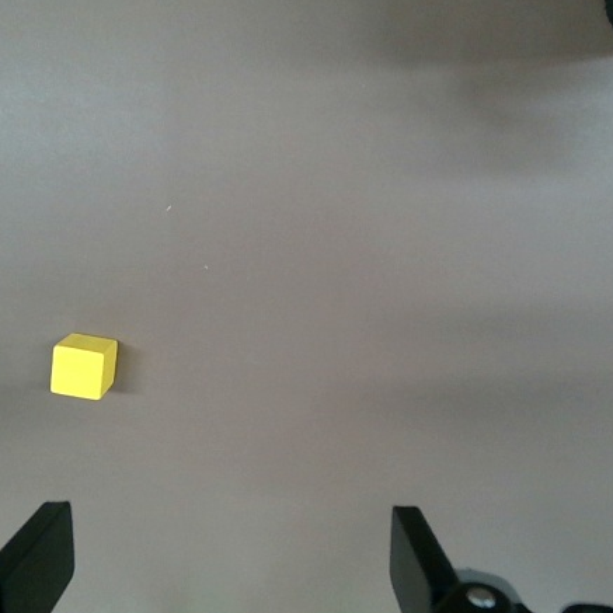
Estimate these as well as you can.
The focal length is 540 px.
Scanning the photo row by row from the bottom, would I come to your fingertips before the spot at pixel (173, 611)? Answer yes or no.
No.
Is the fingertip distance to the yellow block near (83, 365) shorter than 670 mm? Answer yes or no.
Yes.
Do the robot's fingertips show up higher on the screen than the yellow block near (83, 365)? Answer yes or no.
No.
